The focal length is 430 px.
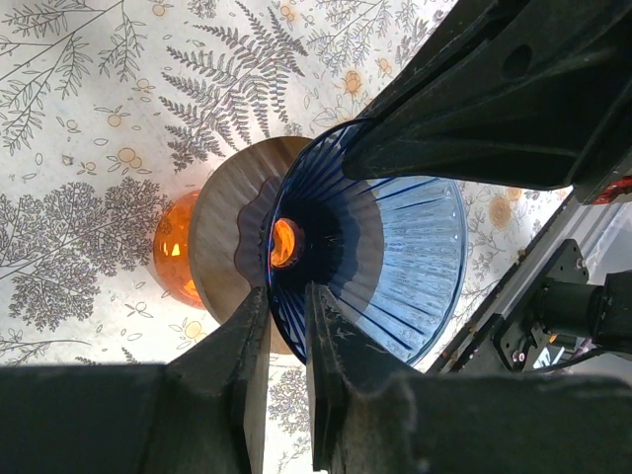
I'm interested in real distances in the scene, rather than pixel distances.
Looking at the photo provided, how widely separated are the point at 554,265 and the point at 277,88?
415 millimetres

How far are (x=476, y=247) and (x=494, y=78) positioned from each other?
0.40 m

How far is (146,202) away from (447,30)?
233 mm

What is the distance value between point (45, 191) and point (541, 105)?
0.27 m

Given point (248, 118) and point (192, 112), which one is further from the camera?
point (248, 118)

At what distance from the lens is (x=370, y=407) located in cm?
4.2

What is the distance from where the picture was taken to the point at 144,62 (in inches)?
11.61

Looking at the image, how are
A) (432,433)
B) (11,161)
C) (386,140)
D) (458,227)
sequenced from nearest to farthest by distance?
(432,433) < (386,140) < (458,227) < (11,161)

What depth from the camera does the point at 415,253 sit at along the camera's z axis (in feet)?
0.64

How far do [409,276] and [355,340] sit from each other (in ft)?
0.36

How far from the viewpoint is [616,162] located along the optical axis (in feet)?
0.40

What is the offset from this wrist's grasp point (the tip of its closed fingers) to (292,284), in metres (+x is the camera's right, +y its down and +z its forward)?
(-0.003, 0.002, 0.047)

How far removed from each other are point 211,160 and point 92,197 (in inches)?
3.48

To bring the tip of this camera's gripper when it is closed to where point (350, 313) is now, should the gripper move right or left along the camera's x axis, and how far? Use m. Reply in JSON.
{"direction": "right", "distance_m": 0.024}

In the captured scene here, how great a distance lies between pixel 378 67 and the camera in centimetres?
40.9

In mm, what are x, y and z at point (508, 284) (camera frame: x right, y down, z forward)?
(228, 57, 512)

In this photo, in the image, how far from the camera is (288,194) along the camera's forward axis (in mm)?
173

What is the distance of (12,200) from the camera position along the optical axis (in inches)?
9.91

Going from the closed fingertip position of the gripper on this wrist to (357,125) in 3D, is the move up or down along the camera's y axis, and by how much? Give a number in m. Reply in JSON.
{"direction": "up", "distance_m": 0.060}

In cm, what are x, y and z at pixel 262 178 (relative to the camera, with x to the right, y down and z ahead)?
(-2.3, -2.5, 18.4)

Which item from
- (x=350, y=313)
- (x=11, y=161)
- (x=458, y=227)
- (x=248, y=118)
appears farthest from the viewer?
(x=248, y=118)

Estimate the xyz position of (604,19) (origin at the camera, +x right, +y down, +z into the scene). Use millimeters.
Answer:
(57, -43, 86)

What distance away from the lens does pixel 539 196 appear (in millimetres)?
549

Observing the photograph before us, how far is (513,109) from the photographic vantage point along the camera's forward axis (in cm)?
13.1

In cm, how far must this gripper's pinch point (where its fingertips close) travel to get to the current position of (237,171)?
6.2

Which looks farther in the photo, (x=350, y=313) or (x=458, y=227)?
(x=350, y=313)

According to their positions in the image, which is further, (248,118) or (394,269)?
(248,118)
